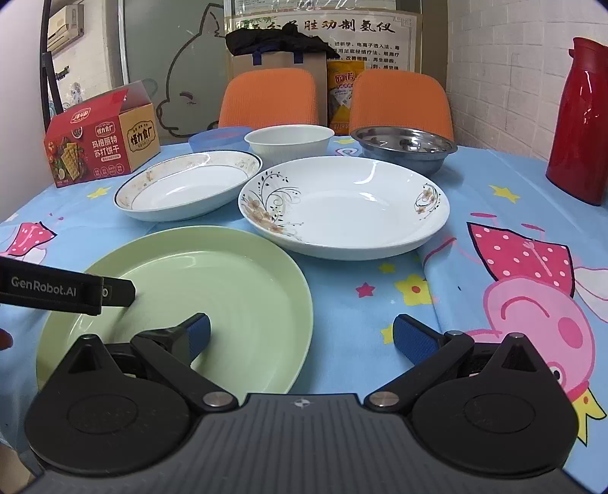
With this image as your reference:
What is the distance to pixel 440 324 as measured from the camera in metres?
0.15

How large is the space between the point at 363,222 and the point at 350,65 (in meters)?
1.20

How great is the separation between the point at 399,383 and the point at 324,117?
47.48 inches

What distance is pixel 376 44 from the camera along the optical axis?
105.9 centimetres

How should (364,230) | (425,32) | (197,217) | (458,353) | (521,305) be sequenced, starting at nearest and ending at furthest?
1. (458,353)
2. (521,305)
3. (364,230)
4. (197,217)
5. (425,32)

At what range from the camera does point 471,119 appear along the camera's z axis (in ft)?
2.97

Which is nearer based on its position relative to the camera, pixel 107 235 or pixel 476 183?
pixel 107 235

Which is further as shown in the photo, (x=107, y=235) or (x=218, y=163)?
(x=218, y=163)

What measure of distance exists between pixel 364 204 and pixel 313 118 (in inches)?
26.91

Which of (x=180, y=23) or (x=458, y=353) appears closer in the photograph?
(x=458, y=353)

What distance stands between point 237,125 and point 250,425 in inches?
39.18

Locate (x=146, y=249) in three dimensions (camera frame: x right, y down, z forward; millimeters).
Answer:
(-127, 1, 205)

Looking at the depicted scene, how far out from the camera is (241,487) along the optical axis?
0.105 feet

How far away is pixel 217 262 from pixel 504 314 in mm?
206

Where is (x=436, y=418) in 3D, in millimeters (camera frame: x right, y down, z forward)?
(27, 35, 46)

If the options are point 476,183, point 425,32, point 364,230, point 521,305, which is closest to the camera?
point 521,305

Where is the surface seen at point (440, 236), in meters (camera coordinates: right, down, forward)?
(0.115, -0.010, 0.220)

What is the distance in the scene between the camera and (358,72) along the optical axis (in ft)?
3.66

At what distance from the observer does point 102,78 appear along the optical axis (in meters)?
1.26

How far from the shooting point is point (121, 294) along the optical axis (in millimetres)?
155

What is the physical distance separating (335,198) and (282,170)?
6.3 centimetres

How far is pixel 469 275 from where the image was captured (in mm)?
182

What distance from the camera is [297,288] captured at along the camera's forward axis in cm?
15.9
